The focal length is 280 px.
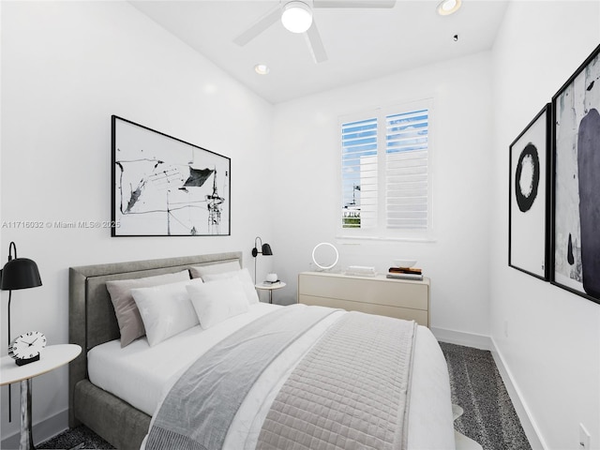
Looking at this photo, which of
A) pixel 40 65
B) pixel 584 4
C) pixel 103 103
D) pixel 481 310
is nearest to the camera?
pixel 584 4

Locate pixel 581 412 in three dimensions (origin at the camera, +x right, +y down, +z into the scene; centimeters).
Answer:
(113, 76, 113)

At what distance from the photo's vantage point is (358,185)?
3.56 m

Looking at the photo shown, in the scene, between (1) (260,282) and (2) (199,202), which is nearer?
(2) (199,202)

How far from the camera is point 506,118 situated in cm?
234

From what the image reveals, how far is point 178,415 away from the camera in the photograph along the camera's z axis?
1290mm

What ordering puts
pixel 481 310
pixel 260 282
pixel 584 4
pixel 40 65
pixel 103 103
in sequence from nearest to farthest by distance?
pixel 584 4, pixel 40 65, pixel 103 103, pixel 481 310, pixel 260 282

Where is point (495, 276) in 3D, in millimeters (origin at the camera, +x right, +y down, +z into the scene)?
(1858, 486, 2672)

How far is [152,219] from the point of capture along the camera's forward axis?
236 centimetres

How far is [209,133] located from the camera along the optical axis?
2.96 meters

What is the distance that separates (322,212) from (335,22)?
6.76ft

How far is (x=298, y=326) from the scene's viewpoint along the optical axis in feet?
6.28

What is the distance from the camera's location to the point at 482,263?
294cm

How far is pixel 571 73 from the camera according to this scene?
124cm

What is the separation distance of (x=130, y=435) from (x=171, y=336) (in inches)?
22.2

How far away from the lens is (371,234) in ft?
11.4

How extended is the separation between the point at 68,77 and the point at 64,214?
0.90 m

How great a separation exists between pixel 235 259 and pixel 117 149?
5.29 ft

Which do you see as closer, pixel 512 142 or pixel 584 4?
pixel 584 4

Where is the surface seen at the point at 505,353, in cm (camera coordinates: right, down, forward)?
(168, 105, 229)

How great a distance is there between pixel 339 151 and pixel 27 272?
3177mm

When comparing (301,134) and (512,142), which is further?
(301,134)

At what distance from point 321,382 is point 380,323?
2.80 feet
